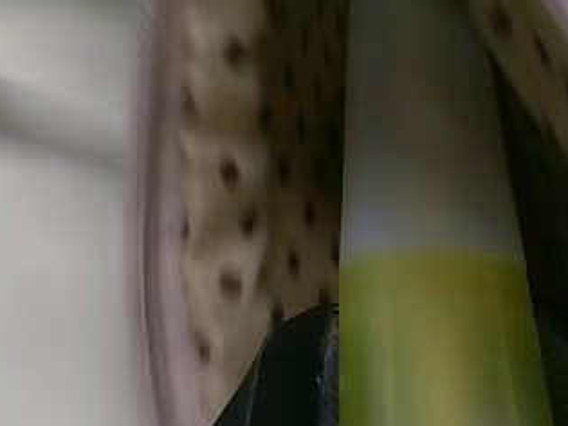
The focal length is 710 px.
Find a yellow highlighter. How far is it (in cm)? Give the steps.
Pixel: (437, 305)
Endpoints: (341, 255), (522, 252)
Span in pixels = √((522 - 341)² + (255 - 252)²) = 181 px
Actual span ≈ 2.3 cm
Distance from the camera = focal length × actual span / span in pixels = 710 × 2.3 / 181 = 9.0 cm
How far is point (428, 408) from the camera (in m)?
0.08
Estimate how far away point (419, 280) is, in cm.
8.7
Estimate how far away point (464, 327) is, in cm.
8.3
